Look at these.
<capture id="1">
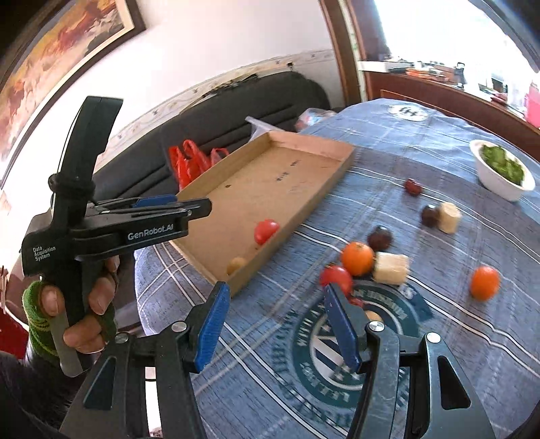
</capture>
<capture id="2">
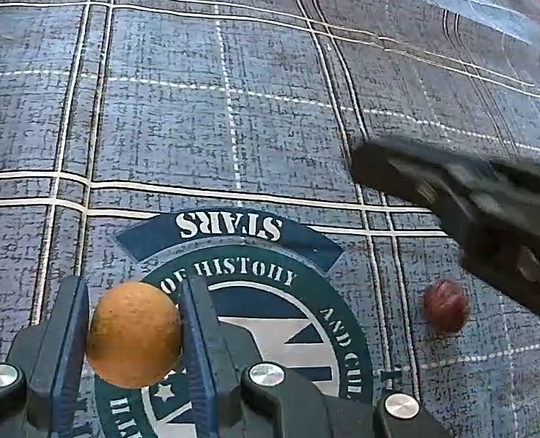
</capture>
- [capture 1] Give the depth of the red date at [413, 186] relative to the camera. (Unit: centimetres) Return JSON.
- {"estimate_cm": 24}
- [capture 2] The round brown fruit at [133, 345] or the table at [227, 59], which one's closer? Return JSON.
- {"estimate": "round brown fruit"}
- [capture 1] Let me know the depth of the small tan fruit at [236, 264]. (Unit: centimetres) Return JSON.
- {"estimate_cm": 22}
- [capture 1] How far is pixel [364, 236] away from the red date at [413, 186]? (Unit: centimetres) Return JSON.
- {"estimate_cm": 12}
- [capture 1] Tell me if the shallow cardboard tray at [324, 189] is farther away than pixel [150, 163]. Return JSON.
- {"estimate": false}
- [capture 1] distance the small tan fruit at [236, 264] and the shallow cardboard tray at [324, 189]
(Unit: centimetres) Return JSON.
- {"estimate_cm": 15}
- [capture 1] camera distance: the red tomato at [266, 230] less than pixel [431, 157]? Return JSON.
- {"estimate": true}
